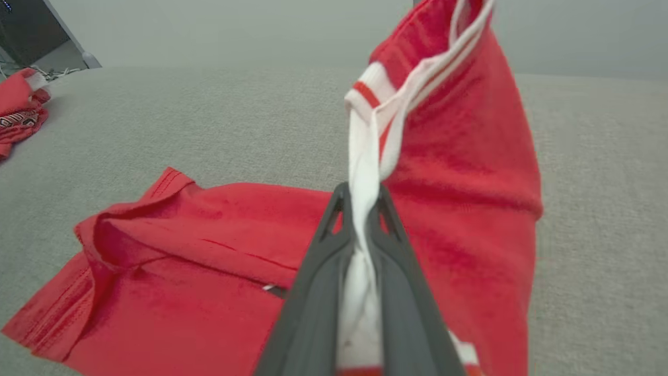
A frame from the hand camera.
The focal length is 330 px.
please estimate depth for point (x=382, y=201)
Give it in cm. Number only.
9.1

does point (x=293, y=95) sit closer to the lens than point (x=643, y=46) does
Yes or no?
Yes

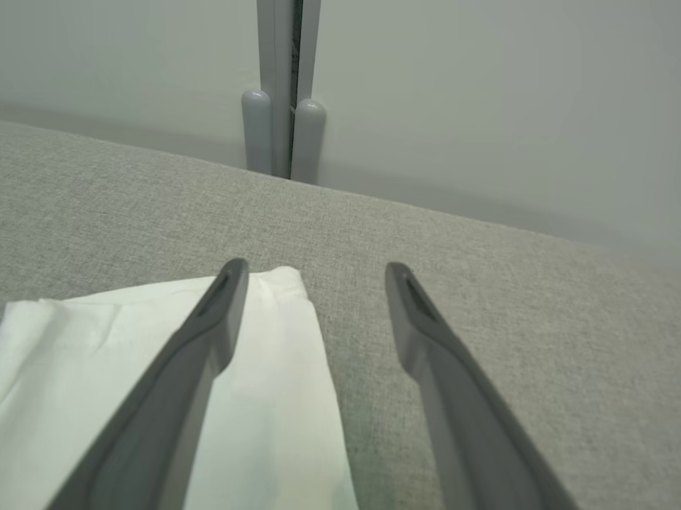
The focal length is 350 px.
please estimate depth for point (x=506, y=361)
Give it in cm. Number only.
17.0

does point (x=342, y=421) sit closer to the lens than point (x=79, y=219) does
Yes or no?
Yes

